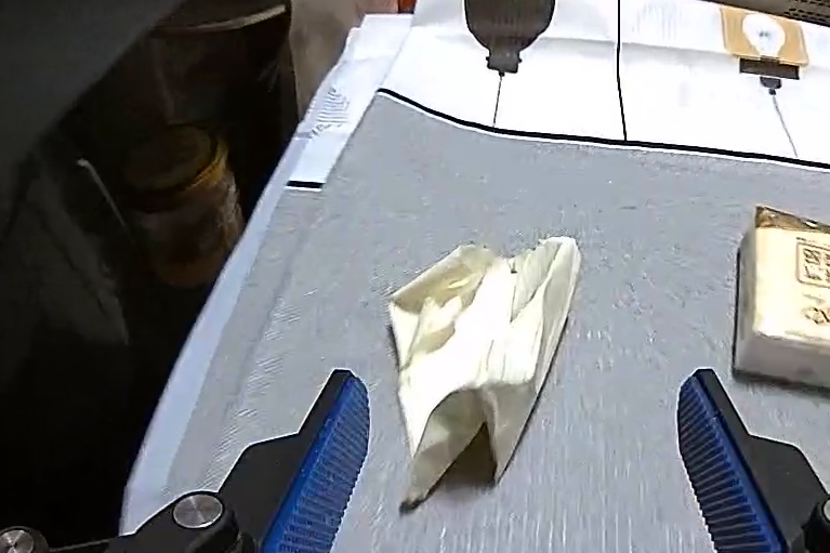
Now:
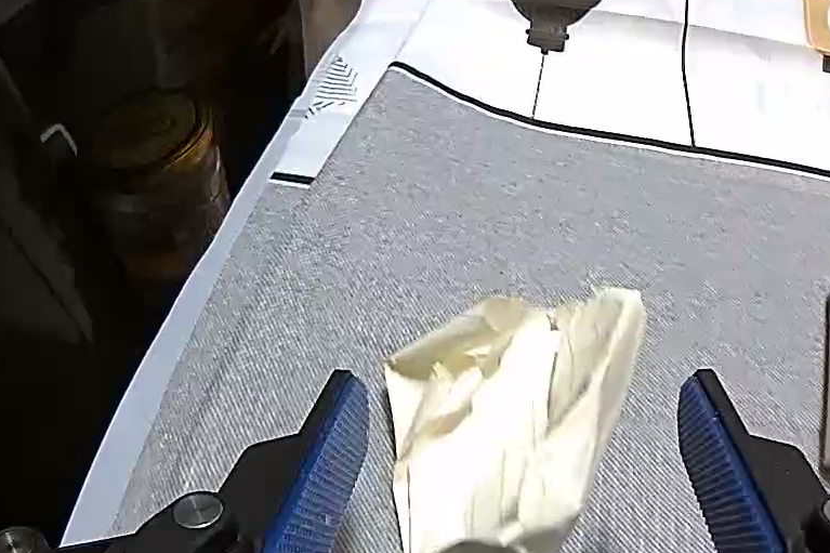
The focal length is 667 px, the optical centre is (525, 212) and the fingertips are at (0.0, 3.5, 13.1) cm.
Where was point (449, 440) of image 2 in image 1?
[439, 352]
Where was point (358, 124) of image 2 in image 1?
[354, 140]
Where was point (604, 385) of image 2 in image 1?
[546, 294]
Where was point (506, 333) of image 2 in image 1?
[478, 273]
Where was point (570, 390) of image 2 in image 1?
[523, 300]
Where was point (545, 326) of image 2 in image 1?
[507, 270]
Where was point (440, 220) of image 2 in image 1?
[423, 205]
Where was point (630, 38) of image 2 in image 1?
[572, 57]
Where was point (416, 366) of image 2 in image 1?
[412, 300]
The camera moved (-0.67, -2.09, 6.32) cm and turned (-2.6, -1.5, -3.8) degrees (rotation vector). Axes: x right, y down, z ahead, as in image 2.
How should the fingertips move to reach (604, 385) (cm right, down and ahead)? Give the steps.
Same point in image 1: (546, 294)
Lens distortion: small
With the camera's turn undone = (546, 294) rotated by (2.6, 1.5, 3.8) degrees = (559, 265)
Disparity in y = 265 - 385 = -120 px
Pixels from centre = 265 - 212 = 53 px
Depth = (focal length * move down - pixels from centre * move ahead) / disparity = (667 * (-2.09) - 53 * 6.32) / (-120) = (-1394.03 - 334.96) / (-120) = -1728.99 / (-120) = 14.4 cm
Right of the camera = (x - centre x) * depth / focal length = (604 - 525) * 14.4 / 667 = 1.7 cm
Down from the camera = (y - centre y) * depth / focal length = (385 - 212) * 14.4 / 667 = 3.7 cm
From the fingertips = (right, down, depth) - fingertips = (1.7, 3.7, 14.4) - (0.0, 3.5, 13.1) = (1.7, 0.2, 1.3) cm
Between the fingers? maybe
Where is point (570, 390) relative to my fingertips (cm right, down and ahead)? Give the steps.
Same point in image 1: (523, 300)
Lens distortion: small
With the camera's turn undone = (523, 300) rotated by (2.6, 1.5, 3.8) degrees = (536, 270)
Disparity in y = 270 - 390 = -120 px
Pixels from centre = 270 - 212 = 58 px
Depth = (focal length * move down - pixels from centre * move ahead) / disparity = (667 * (-2.09) - 58 * 6.32) / (-120) = (-1394.03 - 366.56) / (-120) = -1760.59 / (-120) = 14.7 cm
Right of the camera = (x - centre x) * depth / focal length = (570 - 525) * 14.7 / 667 = 1.0 cm
Down from the camera = (y - centre y) * depth / focal length = (390 - 212) * 14.7 / 667 = 3.9 cm
From the fingertips = (right, down, depth) - fingertips = (1.0, 3.9, 14.7) - (0.0, 3.5, 13.1) = (1.0, 0.4, 1.6) cm
Between the fingers? maybe
